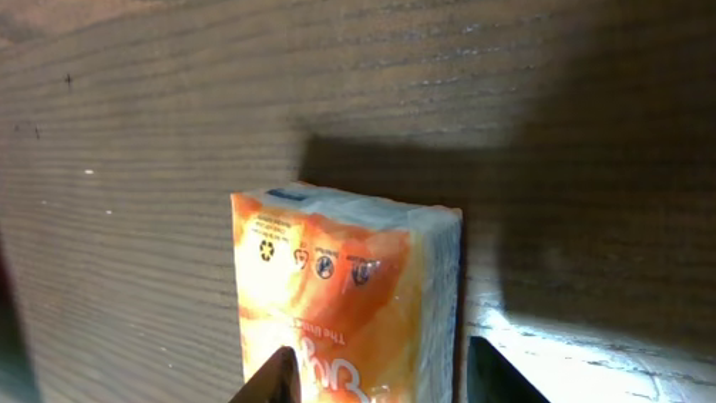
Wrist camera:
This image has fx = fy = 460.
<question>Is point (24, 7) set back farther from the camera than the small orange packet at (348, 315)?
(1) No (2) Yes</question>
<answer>2</answer>
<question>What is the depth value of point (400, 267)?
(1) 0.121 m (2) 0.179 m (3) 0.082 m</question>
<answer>3</answer>
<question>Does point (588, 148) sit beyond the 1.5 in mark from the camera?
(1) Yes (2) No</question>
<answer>1</answer>
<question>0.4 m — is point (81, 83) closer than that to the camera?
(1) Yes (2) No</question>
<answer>1</answer>
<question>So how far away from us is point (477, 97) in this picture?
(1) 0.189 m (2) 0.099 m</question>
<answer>2</answer>
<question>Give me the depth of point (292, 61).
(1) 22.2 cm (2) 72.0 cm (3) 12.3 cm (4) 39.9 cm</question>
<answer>3</answer>
